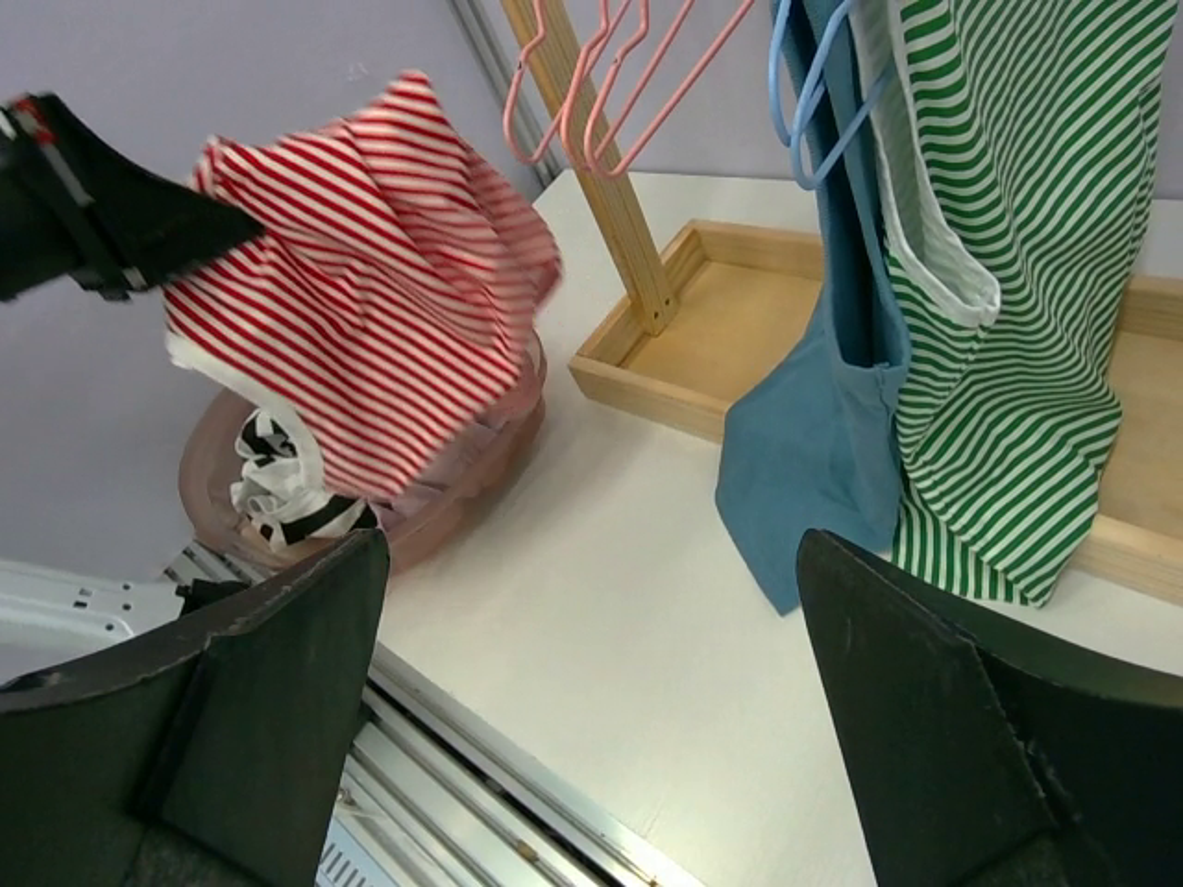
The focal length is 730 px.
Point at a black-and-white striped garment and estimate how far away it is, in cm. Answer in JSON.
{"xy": [289, 512], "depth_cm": 73.4}
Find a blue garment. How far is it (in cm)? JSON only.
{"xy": [810, 457], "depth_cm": 57.5}
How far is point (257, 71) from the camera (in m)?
0.790
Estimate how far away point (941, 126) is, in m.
0.314
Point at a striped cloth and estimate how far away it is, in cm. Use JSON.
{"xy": [372, 322], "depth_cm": 47.8}
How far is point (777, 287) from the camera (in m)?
0.766
